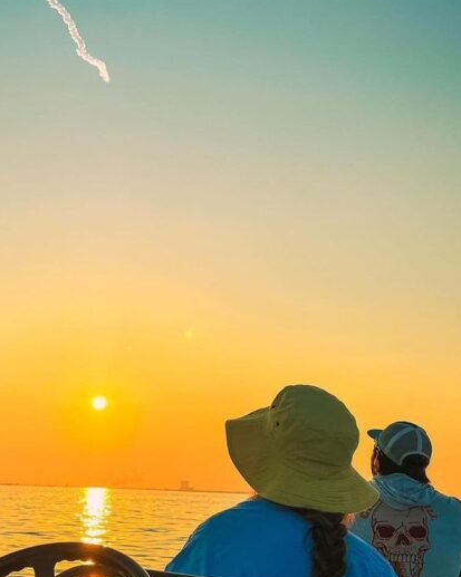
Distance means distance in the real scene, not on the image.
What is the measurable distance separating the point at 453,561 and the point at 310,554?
2035 mm

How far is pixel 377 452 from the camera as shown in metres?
3.83

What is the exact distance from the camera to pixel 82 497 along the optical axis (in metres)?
70.4

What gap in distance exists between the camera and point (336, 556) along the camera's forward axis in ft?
5.87

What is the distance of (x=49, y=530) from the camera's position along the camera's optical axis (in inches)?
927

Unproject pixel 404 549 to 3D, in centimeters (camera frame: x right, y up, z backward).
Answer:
(71, -107, -363)

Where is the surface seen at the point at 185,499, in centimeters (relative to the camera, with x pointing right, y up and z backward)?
(-387, -1856, -7715)

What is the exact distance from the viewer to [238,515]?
74.6 inches

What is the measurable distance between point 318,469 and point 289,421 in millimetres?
137

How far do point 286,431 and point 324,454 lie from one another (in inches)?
4.0

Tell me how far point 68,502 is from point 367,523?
163 feet

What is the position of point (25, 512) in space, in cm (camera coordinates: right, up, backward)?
(-801, -878, -3389)

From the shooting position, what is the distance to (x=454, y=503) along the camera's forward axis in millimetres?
3732

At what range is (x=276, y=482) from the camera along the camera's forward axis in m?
1.95

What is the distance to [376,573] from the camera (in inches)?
72.3

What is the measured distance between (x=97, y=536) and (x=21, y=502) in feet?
90.9

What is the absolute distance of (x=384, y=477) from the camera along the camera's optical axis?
3.70 metres
